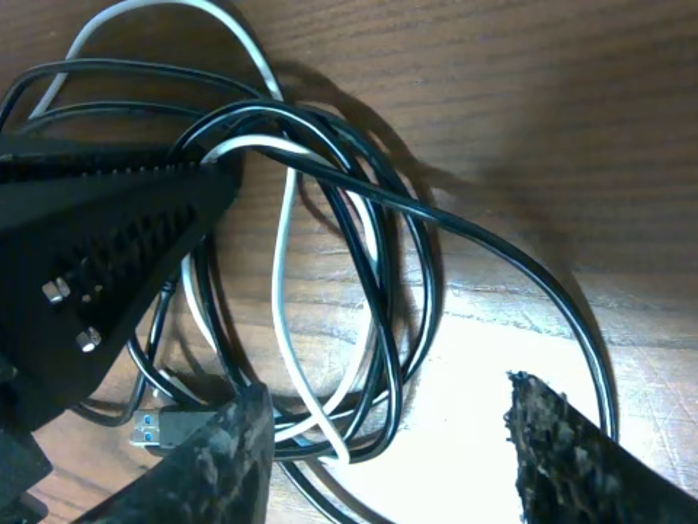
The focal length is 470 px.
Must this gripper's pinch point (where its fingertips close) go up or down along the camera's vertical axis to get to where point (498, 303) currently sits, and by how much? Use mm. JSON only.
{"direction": "up", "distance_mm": 22}

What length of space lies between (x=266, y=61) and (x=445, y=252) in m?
0.085

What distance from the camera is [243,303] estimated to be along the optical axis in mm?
175

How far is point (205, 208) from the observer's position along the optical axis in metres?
0.156

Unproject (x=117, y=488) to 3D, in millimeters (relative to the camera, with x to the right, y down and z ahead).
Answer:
(-108, 105, 226)

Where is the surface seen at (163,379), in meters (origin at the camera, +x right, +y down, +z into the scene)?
(-0.074, 0.047, 0.195)

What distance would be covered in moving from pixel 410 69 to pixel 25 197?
0.337 feet

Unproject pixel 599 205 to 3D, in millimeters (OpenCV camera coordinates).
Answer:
(66, -15, 119)

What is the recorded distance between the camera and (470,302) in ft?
0.454

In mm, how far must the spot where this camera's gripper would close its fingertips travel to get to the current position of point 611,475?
46

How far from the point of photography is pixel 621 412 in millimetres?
125

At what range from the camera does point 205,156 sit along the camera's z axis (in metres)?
0.160

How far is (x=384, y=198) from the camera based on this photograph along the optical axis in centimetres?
13.2

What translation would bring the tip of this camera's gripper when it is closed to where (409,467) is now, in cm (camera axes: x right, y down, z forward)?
(1.4, 3.4, 6.2)

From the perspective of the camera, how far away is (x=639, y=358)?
4.75 inches

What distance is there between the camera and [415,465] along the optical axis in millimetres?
155

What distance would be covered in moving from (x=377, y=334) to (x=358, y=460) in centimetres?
4.8

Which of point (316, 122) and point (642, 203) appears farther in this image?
point (316, 122)

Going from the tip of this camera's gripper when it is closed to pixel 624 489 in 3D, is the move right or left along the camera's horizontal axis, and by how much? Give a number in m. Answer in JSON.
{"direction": "right", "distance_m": 0.027}

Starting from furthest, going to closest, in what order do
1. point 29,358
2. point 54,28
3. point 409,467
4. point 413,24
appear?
1. point 54,28
2. point 409,467
3. point 413,24
4. point 29,358

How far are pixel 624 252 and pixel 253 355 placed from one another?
0.419 feet

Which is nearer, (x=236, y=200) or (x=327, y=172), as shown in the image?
(x=327, y=172)

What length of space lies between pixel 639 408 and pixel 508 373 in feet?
0.116

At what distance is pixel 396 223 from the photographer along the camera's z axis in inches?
5.70

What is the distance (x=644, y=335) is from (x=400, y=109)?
9.2cm

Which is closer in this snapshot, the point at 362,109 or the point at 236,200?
the point at 362,109

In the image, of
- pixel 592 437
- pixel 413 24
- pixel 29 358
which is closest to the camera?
pixel 592 437
